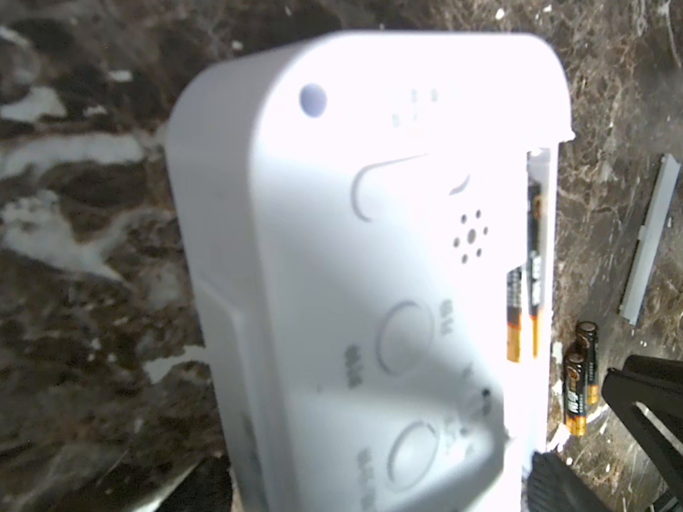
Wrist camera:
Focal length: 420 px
Relative to the gripper, where exactly is the white alarm at pixel (356, 236): left/right, above/below, ahead/behind? [centimetres]
Answer: Left by 0.2 cm, up by 6.0 cm, back by 0.8 cm
